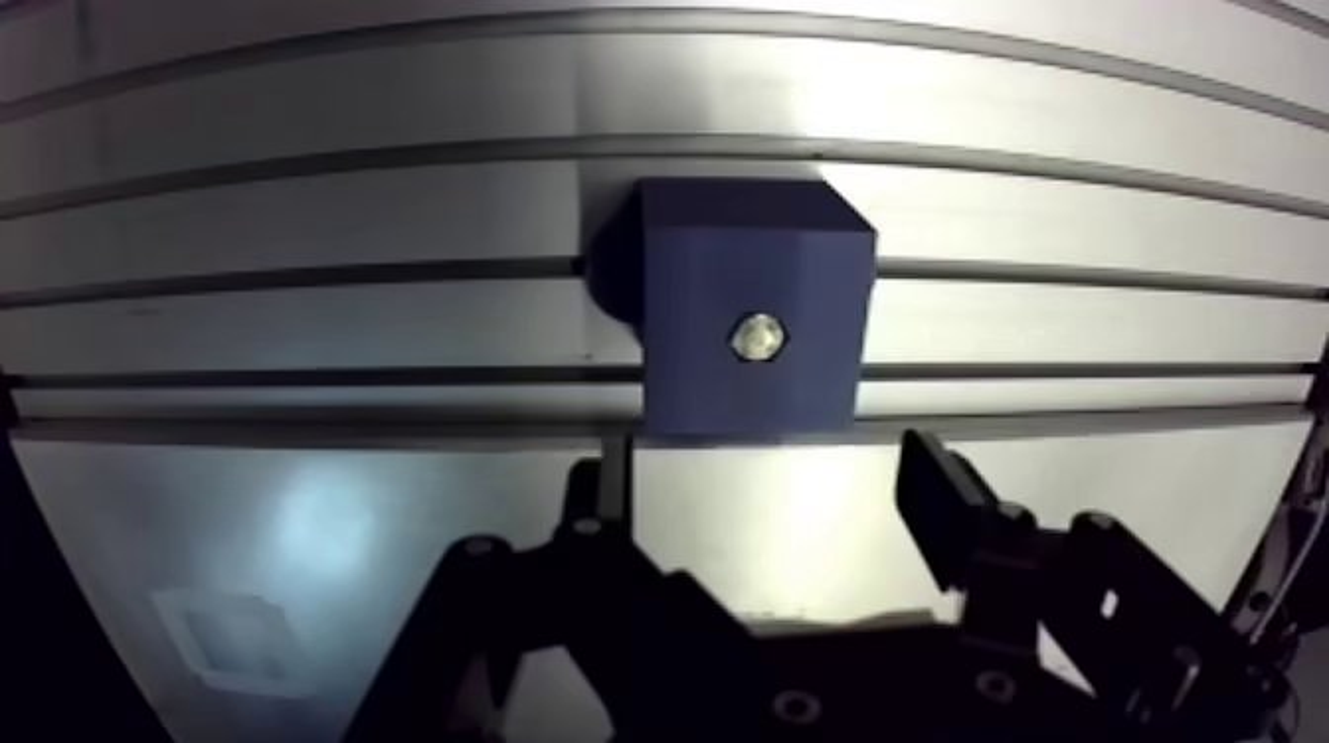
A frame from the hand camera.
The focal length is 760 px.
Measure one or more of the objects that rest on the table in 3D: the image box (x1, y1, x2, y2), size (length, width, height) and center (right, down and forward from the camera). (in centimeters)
1. blue plastic block: [587, 178, 874, 441]; [8.9, 7.8, 6.9]; [2.0, -2.9, 27.6] cm

